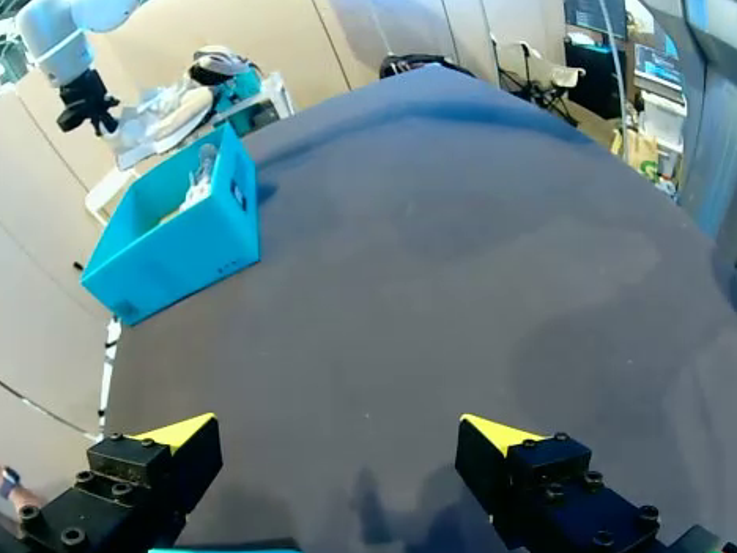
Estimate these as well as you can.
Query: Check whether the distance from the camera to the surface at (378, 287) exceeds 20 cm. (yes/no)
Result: yes
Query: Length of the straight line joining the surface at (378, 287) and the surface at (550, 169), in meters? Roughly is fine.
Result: 0.34 m
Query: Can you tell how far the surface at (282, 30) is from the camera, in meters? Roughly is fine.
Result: 1.76 m
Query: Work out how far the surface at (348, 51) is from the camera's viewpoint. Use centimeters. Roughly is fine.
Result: 193 cm
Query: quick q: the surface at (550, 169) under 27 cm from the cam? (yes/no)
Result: no
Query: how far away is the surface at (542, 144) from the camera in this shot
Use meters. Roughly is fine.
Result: 0.51 m
